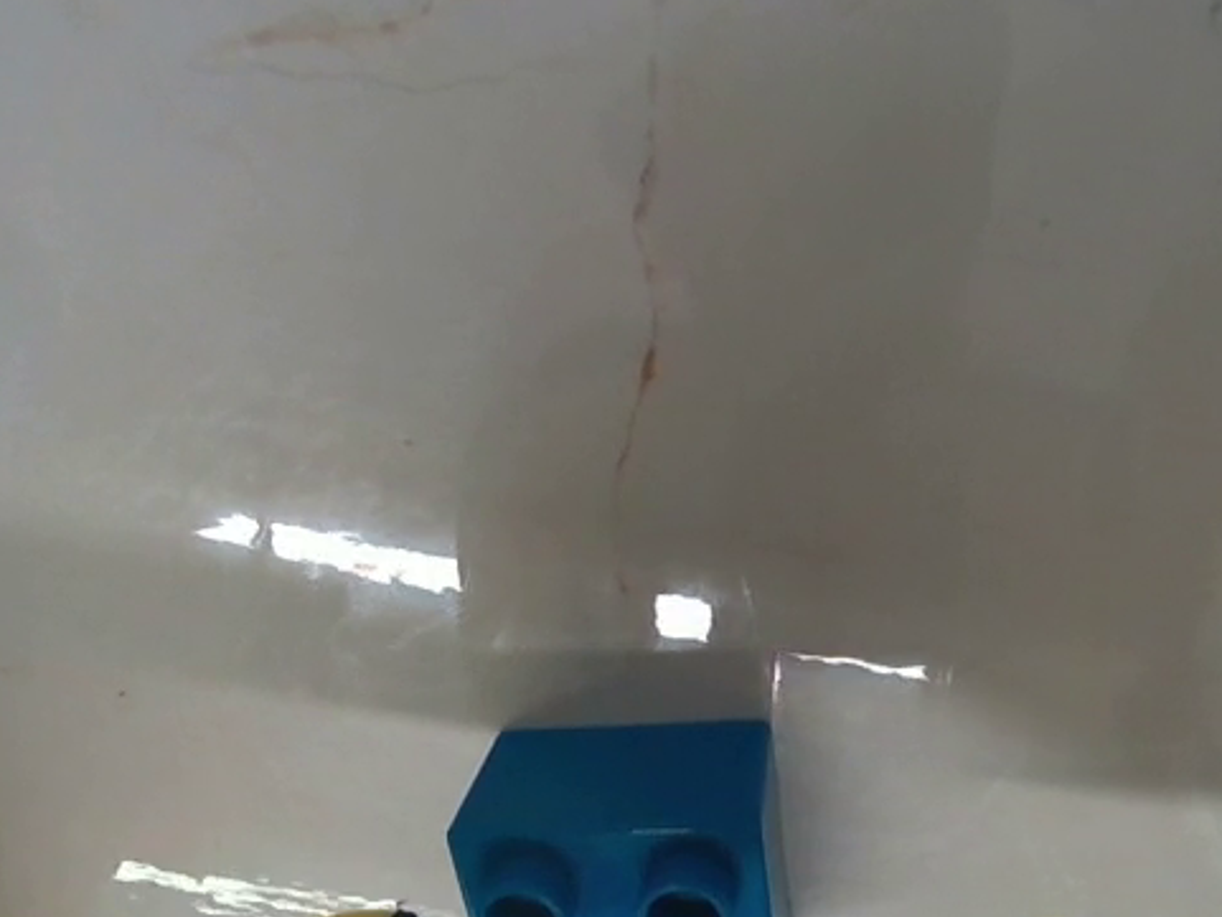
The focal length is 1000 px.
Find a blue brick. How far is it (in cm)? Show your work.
Location: (628, 885)
Opposite edges: (465, 909), (777, 889)
Apparent size = √((777 − 465)² + (909 − 889)²) = 313 px
True size ≈ 3.1 cm
Distance from the camera = focal length × true size / apparent size = 1000 × 3.1 / 313 = 9.9 cm
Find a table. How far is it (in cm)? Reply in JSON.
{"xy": [1035, 377], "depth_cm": 9.1}
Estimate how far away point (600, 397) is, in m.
0.096
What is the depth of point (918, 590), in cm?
10.1
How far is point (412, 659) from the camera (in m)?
0.111
